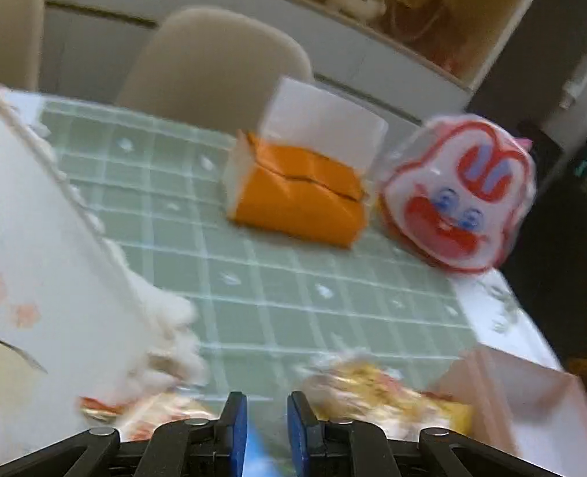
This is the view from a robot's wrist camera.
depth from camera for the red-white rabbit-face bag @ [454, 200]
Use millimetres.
The camera is 541 millimetres from the red-white rabbit-face bag @ [454, 200].
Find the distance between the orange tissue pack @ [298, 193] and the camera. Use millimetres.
About 445 millimetres from the camera.
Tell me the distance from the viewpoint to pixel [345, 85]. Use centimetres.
Roughly 129.5 centimetres.
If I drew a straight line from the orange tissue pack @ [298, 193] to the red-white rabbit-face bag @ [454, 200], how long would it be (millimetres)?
approx 227 millimetres
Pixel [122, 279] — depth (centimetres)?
Looks like 24.5 centimetres.
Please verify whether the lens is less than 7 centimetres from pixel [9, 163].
No.
